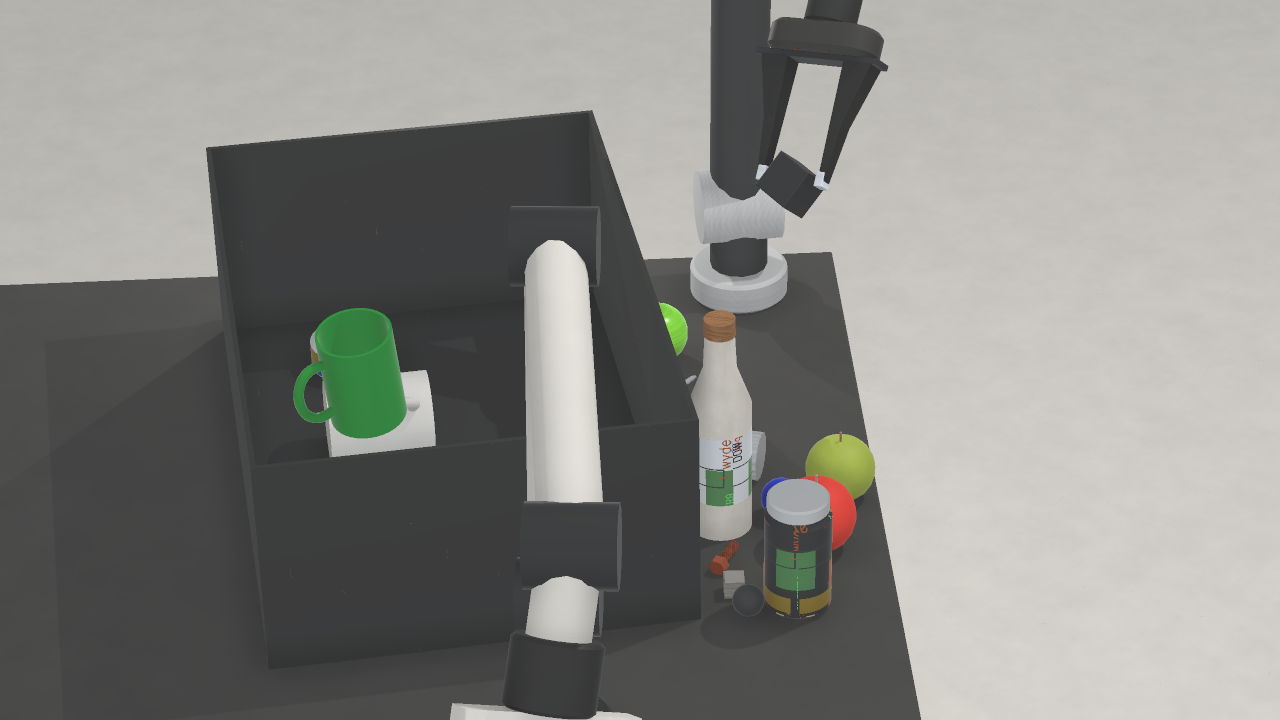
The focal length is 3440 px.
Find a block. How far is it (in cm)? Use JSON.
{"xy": [732, 582], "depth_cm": 320.1}
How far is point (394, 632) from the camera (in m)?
3.13
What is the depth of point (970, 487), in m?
4.54
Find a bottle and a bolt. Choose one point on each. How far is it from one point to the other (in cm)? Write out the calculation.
Bottle: pixel (723, 434), depth ≈ 322.6 cm
Bolt: pixel (723, 559), depth ≈ 323.8 cm
Difference in the image plane ≈ 11.8 cm
Depth difference = 323.8 - 322.6 = 1.2 cm
Total distance = √(difference in the image plane² + depth difference²) = √(11.8² + 1.2²) = 11.9 cm
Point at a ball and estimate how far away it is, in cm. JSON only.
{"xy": [748, 600], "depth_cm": 316.8}
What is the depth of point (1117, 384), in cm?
474.7
